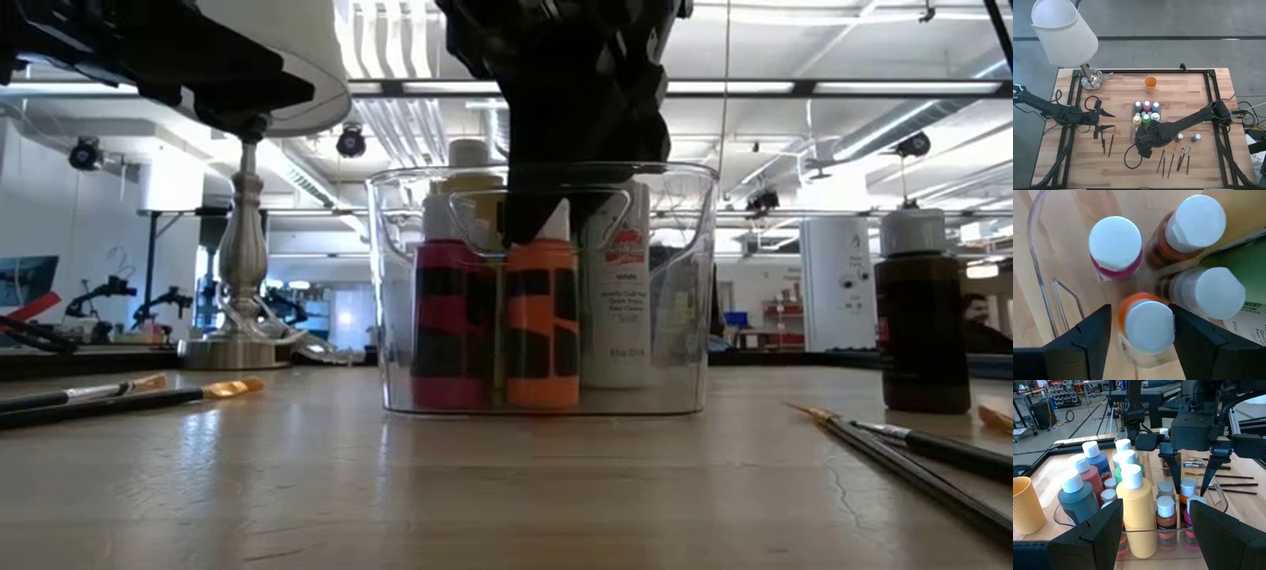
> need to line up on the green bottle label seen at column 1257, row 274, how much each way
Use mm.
I'd say 72 mm to the right and 24 mm up.
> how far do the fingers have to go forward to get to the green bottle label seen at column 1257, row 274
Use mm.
The green bottle label seen at column 1257, row 274 is 6 mm ahead.
